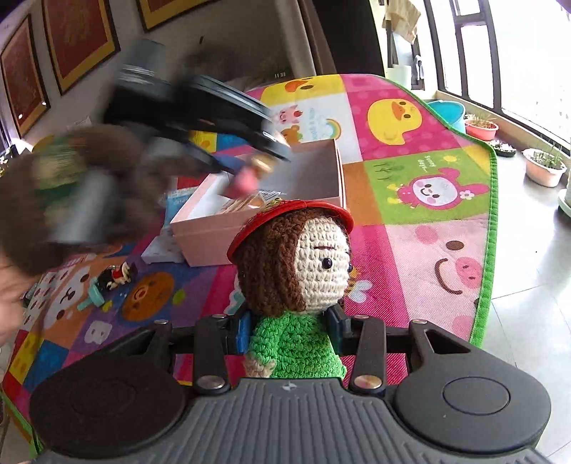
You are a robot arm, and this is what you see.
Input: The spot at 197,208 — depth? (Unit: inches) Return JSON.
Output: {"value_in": 13.8}
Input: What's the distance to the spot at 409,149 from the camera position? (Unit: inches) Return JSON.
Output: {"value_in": 17.0}
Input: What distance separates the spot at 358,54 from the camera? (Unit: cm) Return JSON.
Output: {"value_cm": 84.6}
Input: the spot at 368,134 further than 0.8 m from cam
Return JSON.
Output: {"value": false}
